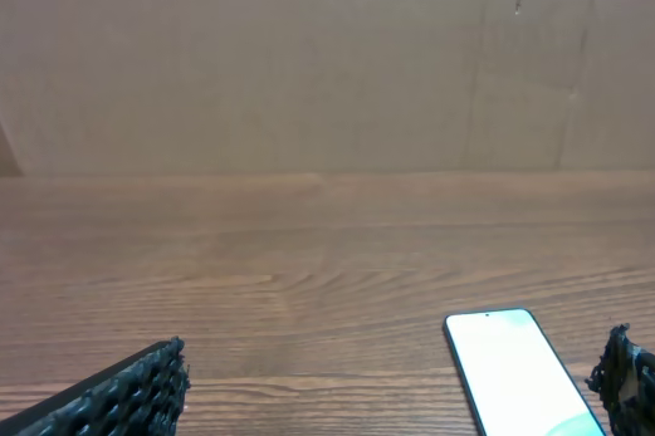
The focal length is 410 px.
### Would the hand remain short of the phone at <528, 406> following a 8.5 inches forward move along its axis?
No.

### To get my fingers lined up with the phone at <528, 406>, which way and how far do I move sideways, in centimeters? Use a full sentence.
Lining my fingers up with the phone at <528, 406> takes a sideways move of 10 centimeters to the right.

